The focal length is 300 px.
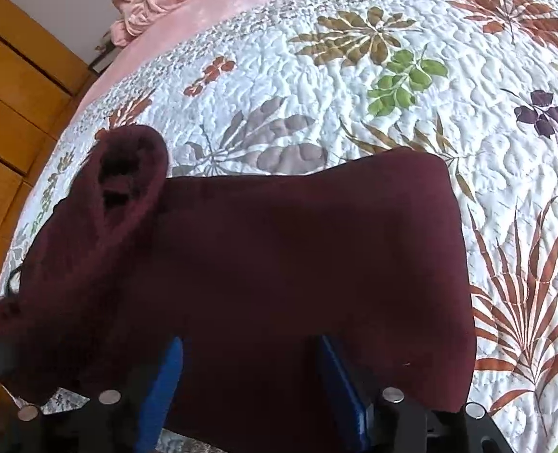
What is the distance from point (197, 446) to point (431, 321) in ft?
0.468

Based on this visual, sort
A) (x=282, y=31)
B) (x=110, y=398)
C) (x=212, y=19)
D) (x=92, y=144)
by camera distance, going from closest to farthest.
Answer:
(x=110, y=398) < (x=282, y=31) < (x=92, y=144) < (x=212, y=19)

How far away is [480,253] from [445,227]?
32mm

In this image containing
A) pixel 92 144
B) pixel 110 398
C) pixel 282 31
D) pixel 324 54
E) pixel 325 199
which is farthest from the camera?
pixel 92 144

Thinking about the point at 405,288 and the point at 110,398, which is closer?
the point at 110,398

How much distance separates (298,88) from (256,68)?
8.3cm

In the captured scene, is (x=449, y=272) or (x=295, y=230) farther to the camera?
(x=295, y=230)

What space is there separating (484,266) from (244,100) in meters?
0.245

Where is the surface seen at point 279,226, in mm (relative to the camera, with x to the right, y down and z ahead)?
(0, 0, 152)

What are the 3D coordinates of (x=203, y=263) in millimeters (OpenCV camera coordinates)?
(-42, 20, 159)

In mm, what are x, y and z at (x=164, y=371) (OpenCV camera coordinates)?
(-38, 49, 86)

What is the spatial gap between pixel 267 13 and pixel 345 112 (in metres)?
0.319

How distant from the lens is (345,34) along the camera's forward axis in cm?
26.7

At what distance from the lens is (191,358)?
0.134 meters

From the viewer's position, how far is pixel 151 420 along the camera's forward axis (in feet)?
0.214

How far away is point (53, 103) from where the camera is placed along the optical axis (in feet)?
4.854

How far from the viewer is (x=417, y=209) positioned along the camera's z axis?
0.125 metres

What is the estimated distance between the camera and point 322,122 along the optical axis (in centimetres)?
21.5

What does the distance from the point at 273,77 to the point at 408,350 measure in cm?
26.8

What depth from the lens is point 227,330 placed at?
0.135m

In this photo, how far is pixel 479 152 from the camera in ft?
0.494

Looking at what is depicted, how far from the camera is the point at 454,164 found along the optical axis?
15.5cm

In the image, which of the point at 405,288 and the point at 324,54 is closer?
the point at 405,288
